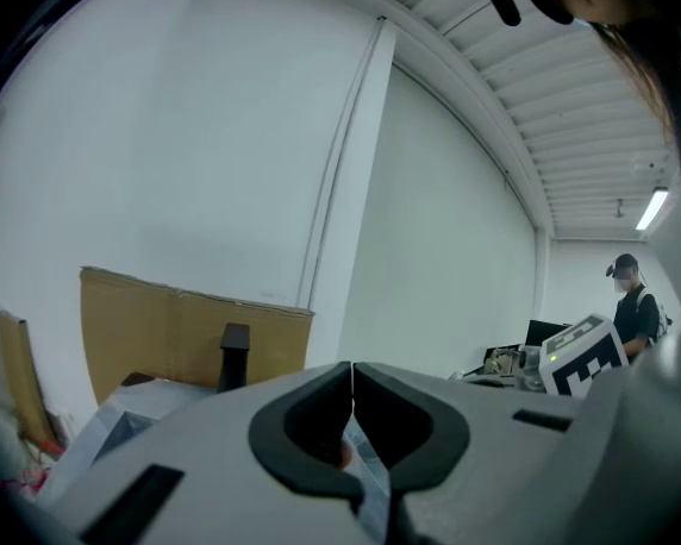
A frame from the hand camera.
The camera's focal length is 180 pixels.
the surface at [320, 218] distance from lens:
17.7 inches
the surface at [475, 364] distance from lens:
49.3 inches
the surface at [453, 246] distance from lens:
38.1 inches
the surface at [374, 226] distance from lens:
28.6 inches
the surface at [443, 183] distance from lens:
36.2 inches
